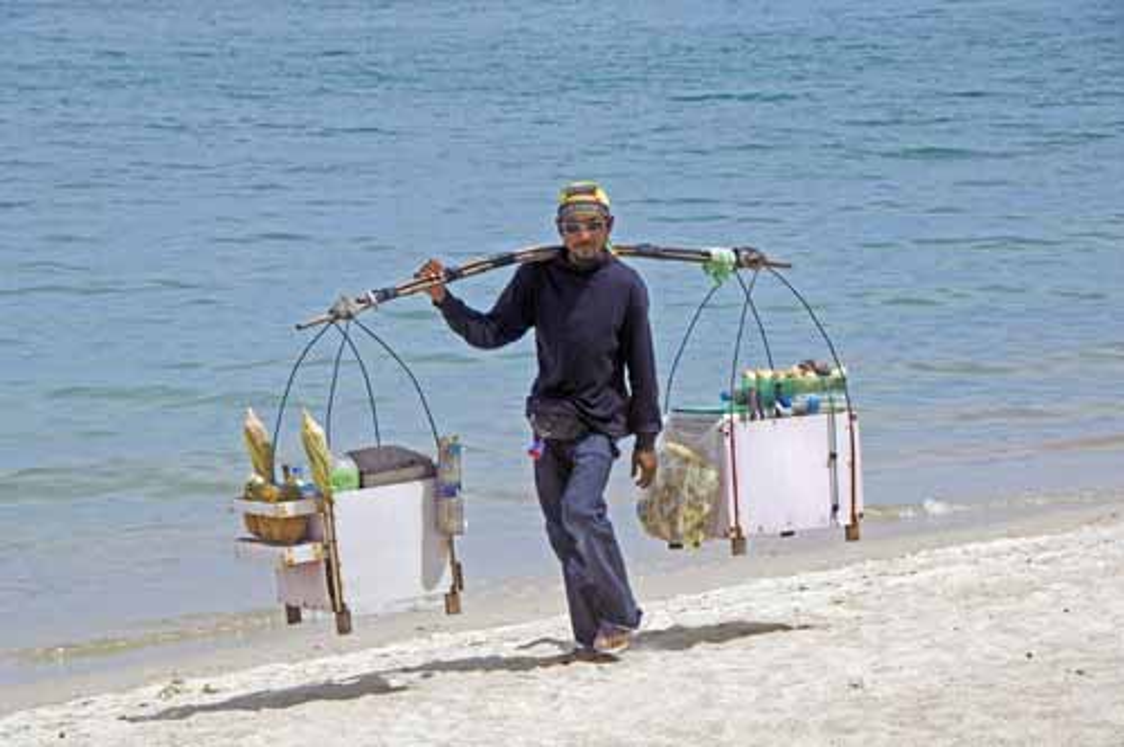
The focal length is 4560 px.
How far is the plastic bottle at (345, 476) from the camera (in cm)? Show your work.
Endpoints: (344, 455), (344, 491)
Physical span ≈ 10.4 cm
Apparent span = 491 − 455 = 36 px
Depth = focal length × physical span ÷ apparent span = 4560 × 10.4 ÷ 36 = 1317.3 cm
